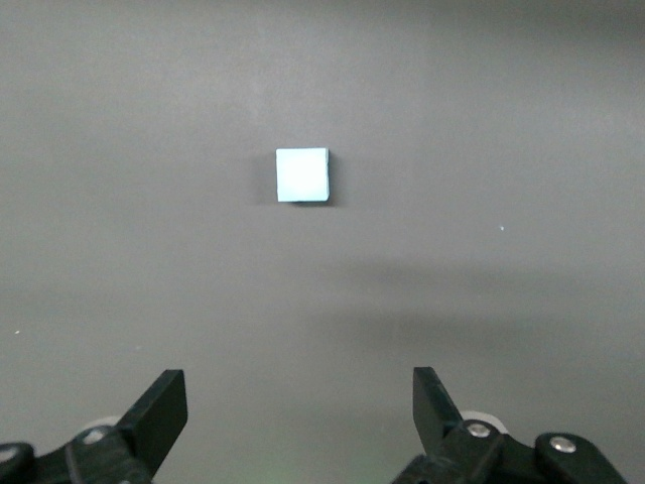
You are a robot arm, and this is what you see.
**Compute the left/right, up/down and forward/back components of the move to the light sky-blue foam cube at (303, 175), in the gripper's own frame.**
1.6 cm left / 11.9 cm up / 31.1 cm forward

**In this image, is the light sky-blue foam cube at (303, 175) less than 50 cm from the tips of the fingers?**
yes

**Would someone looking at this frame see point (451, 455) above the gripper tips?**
no

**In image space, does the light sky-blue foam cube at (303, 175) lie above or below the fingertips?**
above

